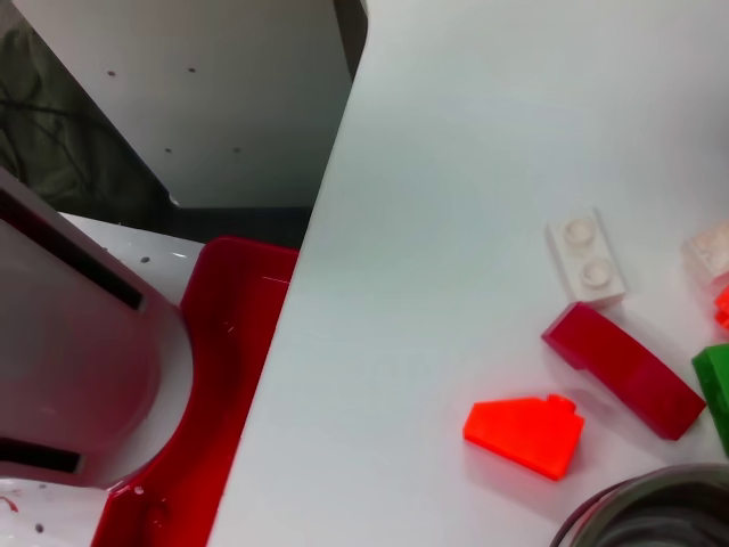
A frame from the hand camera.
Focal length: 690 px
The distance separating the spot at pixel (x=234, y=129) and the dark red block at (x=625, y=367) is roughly 74.2 cm.
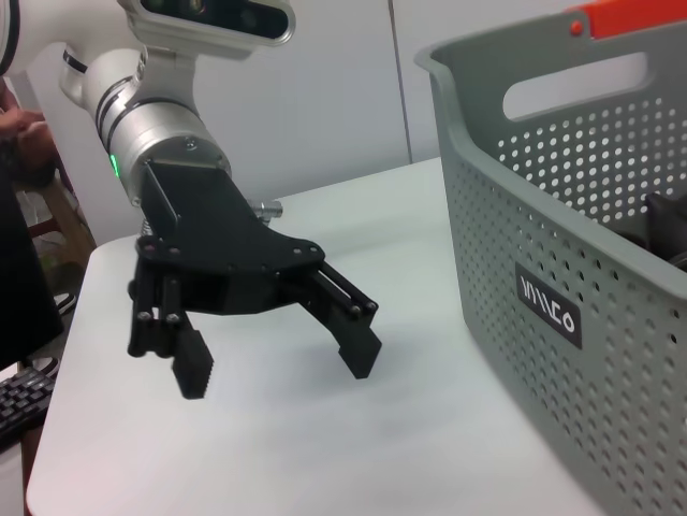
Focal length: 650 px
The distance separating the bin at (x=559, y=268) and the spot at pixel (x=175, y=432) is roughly 27.7 cm.
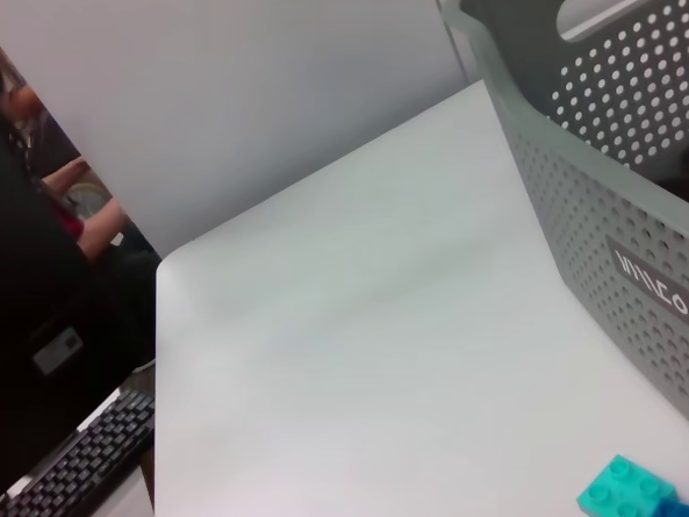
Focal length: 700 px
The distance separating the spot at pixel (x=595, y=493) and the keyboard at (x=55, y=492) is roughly 72.6 cm.
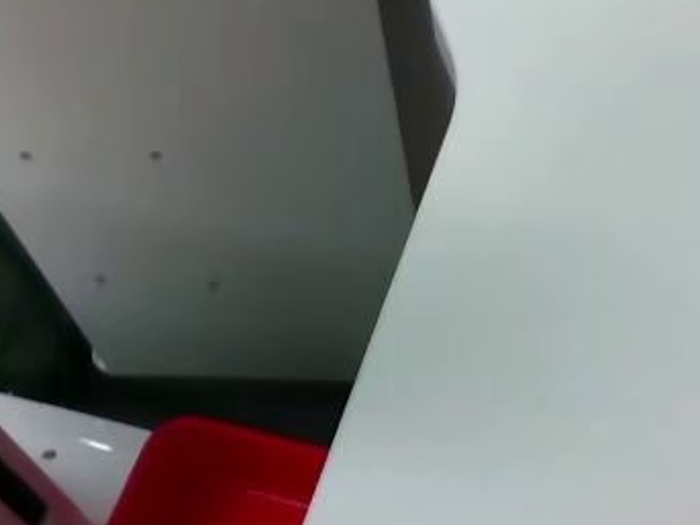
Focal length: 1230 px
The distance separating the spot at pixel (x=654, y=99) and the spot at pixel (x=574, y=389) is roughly 9.0 cm.
